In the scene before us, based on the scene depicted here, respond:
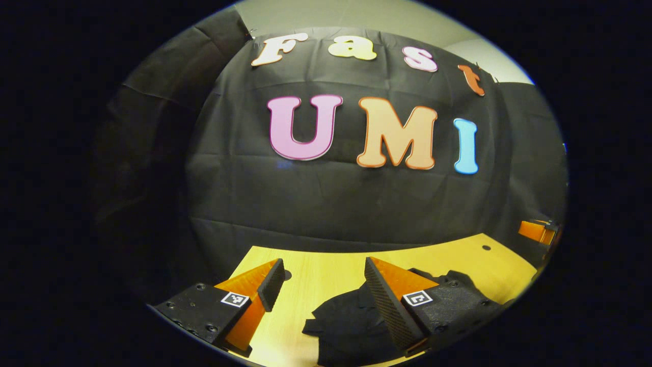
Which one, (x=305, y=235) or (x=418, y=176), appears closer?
(x=418, y=176)

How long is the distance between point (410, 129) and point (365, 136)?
0.18 meters

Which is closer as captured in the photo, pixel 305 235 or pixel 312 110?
pixel 312 110

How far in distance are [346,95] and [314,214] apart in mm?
525

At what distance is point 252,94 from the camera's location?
553 millimetres

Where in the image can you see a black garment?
(356, 325)

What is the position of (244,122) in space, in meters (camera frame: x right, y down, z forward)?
(-0.344, -0.304, 0.573)

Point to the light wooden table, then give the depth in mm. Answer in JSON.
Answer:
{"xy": [326, 274], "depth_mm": 359}

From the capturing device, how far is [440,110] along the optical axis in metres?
0.47

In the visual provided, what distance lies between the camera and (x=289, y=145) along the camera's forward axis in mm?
568

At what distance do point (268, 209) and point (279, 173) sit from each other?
0.17 metres

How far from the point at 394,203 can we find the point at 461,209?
15.13 inches

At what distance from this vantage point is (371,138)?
0.52 meters

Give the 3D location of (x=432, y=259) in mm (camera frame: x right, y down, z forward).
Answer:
(355, 280, 398)

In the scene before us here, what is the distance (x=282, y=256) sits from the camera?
425mm

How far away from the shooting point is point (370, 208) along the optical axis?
0.57 meters

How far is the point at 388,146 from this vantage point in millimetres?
520

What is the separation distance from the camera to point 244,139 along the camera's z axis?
0.58 meters
